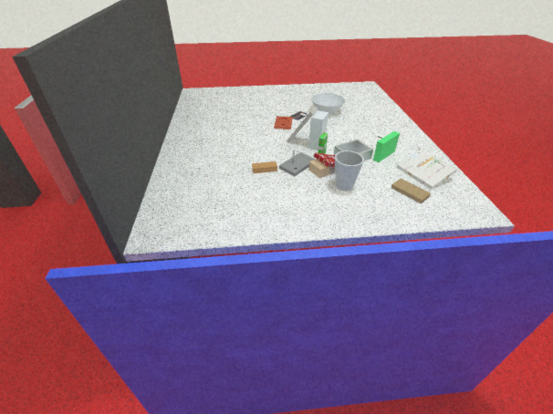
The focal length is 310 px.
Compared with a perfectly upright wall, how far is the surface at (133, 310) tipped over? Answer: 0°
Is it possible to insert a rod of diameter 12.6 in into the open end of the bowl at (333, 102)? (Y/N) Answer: N
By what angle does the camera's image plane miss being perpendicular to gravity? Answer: 49°
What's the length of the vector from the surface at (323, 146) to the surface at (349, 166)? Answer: 8.3 in
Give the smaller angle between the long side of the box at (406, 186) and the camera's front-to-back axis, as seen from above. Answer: 41°
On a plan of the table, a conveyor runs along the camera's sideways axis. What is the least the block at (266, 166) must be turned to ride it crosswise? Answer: 80°
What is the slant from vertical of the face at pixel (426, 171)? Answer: 73°
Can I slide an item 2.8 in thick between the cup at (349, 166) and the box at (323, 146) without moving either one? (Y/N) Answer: Y
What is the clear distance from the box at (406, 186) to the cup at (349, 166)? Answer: 4.5 in
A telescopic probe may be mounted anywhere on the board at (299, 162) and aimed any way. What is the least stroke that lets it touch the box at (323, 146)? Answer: 1.0 in
